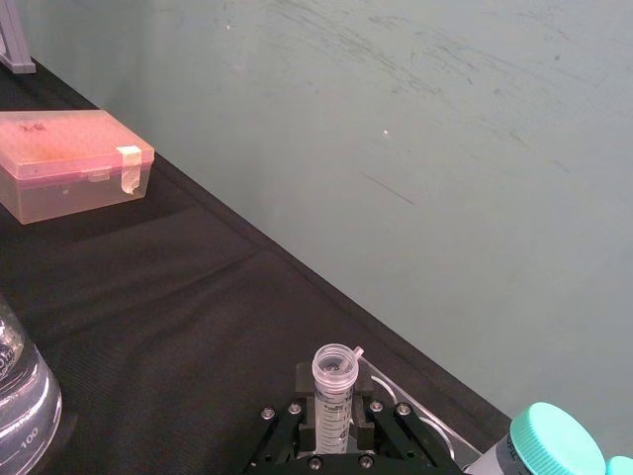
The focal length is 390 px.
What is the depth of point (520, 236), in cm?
59.4
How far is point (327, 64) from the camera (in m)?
0.668
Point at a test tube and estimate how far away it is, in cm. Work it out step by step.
Position in the image: (334, 363)
Edge pixels: (315, 396), (352, 402)
Span in pixels = sqrt((352 - 315)^2 + (402 - 396)^2) = 37 px
Physical span: about 1.4 cm
Distance = focal length * physical span / span in pixels = 390 * 1.4 / 37 = 14.8 cm
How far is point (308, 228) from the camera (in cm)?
80.4
